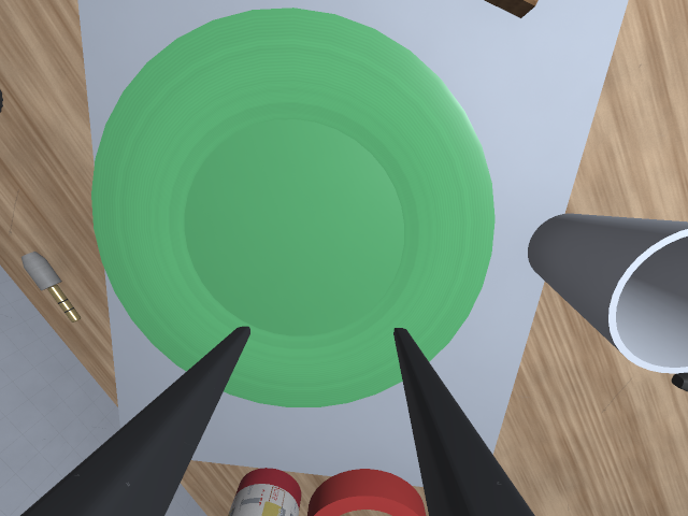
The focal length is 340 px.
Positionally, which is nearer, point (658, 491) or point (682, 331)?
point (682, 331)

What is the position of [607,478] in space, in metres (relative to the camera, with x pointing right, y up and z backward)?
(0.222, -0.186, -0.283)

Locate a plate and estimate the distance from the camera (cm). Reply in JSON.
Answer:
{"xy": [292, 204], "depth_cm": 22.2}

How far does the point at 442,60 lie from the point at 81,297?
29.8 cm

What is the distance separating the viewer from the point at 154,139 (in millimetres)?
206

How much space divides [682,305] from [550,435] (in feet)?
0.519

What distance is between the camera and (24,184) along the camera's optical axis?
0.229 meters

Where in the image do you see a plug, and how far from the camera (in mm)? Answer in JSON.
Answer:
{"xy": [49, 281], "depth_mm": 238}

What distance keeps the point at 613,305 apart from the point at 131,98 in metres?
0.269

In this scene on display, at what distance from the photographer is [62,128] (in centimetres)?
21.8

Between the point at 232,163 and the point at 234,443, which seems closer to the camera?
the point at 232,163

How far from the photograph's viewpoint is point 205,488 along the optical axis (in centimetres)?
30.1

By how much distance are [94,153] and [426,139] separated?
21.4 cm

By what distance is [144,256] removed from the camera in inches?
8.98

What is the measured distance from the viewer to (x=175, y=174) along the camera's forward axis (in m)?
0.216

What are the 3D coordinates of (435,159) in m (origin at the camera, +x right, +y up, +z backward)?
(0.056, 0.060, -0.204)

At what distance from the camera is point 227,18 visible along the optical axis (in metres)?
0.184

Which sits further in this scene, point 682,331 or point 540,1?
point 540,1

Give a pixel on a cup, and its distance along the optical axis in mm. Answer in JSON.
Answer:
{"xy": [602, 271], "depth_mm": 150}

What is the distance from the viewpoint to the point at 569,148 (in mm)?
210
